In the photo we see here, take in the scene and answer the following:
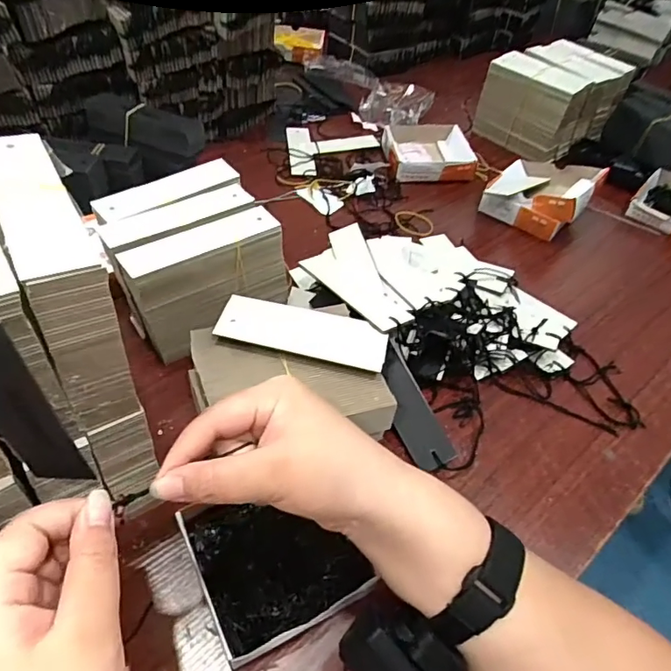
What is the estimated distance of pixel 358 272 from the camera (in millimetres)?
482

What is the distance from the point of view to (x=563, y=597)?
0.280 metres

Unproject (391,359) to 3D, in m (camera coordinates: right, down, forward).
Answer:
(0.047, 0.020, 0.439)

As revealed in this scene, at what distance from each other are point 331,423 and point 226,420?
54 millimetres

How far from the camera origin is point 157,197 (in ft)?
1.466

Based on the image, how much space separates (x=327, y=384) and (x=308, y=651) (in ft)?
0.556

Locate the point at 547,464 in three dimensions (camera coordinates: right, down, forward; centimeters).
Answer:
(17.3, 10.5, 42.6)

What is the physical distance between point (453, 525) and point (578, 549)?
0.166 metres

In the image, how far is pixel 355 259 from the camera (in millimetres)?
503

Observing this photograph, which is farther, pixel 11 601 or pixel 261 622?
pixel 261 622

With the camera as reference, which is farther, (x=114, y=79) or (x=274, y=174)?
(x=274, y=174)

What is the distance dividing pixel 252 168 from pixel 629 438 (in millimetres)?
539

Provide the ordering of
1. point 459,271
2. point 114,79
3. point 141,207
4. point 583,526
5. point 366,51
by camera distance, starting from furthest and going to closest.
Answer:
point 366,51 > point 114,79 > point 459,271 > point 141,207 > point 583,526

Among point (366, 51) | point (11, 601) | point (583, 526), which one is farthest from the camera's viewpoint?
point (366, 51)

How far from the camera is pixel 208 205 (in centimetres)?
44.6

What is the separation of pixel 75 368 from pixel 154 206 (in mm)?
221

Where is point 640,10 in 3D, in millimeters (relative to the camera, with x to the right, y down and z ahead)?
(615, -655, 1053)

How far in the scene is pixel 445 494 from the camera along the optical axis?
0.284 meters

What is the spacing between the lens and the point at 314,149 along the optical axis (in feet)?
2.432

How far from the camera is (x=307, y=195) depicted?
659 mm

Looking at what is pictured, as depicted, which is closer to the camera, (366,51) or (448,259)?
(448,259)

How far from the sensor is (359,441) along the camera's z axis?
0.272 meters

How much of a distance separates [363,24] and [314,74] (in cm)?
12.2
